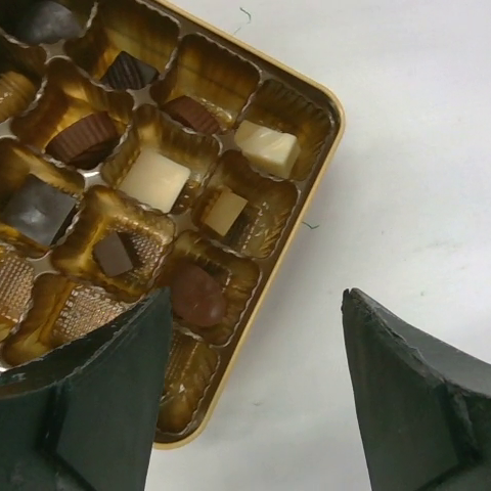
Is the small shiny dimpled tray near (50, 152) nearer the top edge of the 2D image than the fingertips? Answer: yes
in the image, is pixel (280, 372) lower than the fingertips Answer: yes
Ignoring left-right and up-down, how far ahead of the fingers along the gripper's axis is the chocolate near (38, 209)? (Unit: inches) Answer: 2.5
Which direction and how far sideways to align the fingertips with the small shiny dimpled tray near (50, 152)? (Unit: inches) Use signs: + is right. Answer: -3.9
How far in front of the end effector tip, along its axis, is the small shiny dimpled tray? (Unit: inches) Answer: 3.4
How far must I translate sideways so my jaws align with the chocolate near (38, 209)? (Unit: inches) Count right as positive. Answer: -4.1
